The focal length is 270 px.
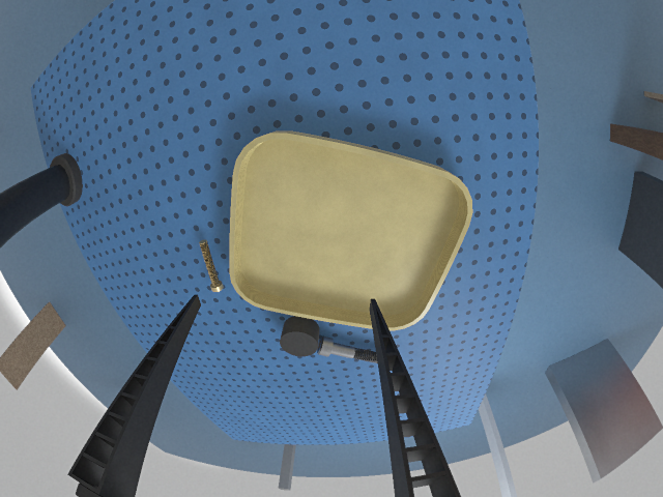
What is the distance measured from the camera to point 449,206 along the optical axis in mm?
298

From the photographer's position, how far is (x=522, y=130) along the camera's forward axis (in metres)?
0.247

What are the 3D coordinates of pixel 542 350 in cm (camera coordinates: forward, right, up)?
(154.3, 165.3, -80.0)

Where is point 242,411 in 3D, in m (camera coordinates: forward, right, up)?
(0.578, -0.228, -0.420)

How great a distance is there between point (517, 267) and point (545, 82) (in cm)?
106.0

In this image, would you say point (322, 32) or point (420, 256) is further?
point (420, 256)

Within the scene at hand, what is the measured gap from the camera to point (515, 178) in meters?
0.277

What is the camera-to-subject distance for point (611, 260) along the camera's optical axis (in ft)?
3.719

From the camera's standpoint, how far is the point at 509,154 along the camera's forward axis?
263 millimetres

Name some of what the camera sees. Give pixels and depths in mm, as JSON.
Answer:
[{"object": "cylinder", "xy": [299, 337], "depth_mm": 369}, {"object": "tray", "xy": [342, 229], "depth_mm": 319}, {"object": "bolt", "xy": [211, 268], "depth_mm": 343}]

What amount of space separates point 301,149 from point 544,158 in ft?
4.002

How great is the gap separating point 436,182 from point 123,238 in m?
0.461

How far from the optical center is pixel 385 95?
0.245 meters

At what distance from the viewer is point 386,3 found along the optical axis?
0.192 meters

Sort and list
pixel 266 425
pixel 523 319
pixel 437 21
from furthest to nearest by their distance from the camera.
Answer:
pixel 523 319
pixel 266 425
pixel 437 21

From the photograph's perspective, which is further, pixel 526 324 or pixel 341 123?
pixel 526 324

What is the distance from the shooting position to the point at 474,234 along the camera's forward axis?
12.50 inches

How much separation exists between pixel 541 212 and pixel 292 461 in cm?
275.7
